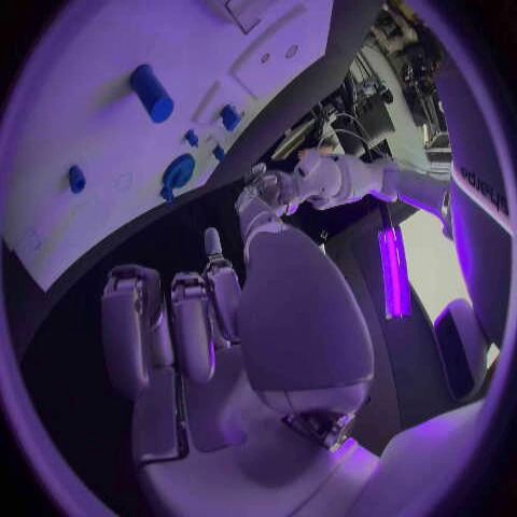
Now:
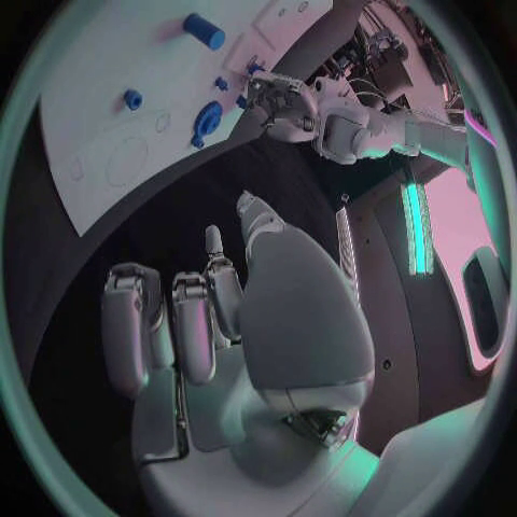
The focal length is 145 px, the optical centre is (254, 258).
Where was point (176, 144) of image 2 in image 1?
[142, 198]
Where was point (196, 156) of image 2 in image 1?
[168, 204]
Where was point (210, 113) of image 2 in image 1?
[180, 166]
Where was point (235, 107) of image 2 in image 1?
[210, 157]
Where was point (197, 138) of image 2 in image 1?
[166, 191]
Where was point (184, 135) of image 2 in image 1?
[152, 188]
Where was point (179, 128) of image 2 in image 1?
[144, 184]
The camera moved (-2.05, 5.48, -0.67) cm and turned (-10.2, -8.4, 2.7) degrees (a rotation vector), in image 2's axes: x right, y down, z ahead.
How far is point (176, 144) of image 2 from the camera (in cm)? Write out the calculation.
Match in image 1: (142, 198)
Lens distortion: too large to triangulate
Estimated depth ≈ 19.7 cm
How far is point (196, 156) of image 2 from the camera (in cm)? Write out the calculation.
Match in image 1: (168, 204)
Lens distortion: too large to triangulate
Estimated depth ≈ 30.9 cm
